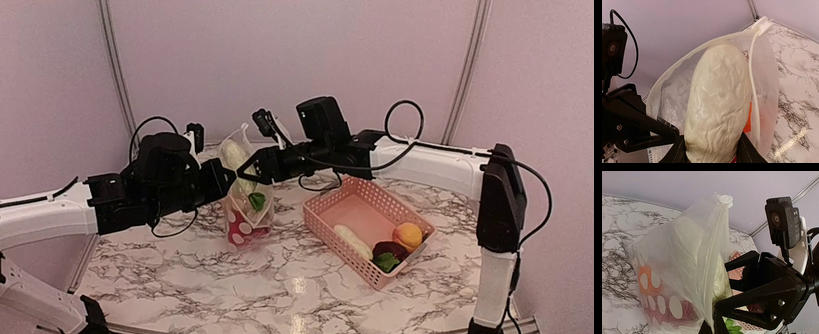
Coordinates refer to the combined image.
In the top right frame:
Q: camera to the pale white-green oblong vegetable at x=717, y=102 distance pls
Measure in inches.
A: 2.9
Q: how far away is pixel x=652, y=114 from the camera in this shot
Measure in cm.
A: 10.4
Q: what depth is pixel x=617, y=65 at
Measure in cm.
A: 9.9
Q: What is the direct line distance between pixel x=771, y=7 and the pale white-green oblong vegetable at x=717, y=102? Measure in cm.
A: 61.6
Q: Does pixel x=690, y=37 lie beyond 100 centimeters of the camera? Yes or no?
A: No.
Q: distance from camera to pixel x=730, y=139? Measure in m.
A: 0.074
